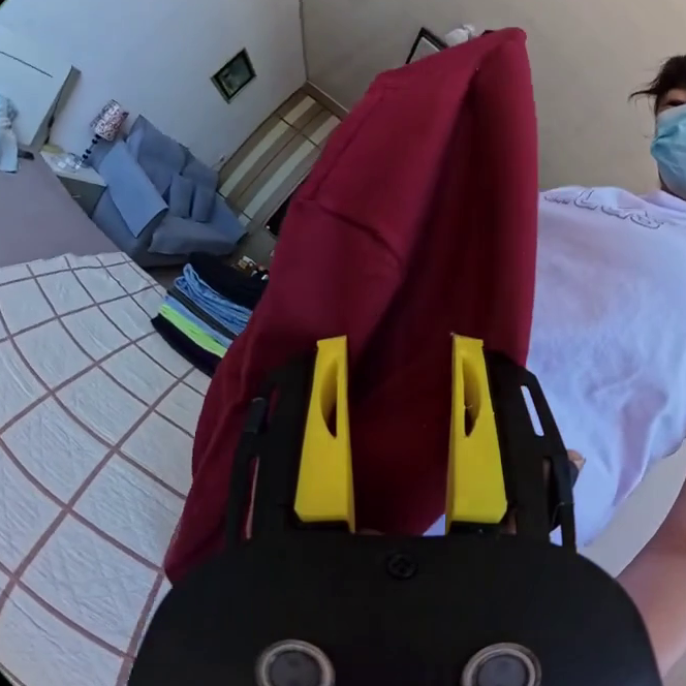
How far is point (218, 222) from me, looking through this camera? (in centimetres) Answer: 436.6 centimetres.
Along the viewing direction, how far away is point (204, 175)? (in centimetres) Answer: 380.4 centimetres.
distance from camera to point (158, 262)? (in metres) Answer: 2.728 metres.
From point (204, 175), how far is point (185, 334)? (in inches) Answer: 153.4 inches.
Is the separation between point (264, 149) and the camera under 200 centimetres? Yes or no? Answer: No.
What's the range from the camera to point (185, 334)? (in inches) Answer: 47.7 inches.
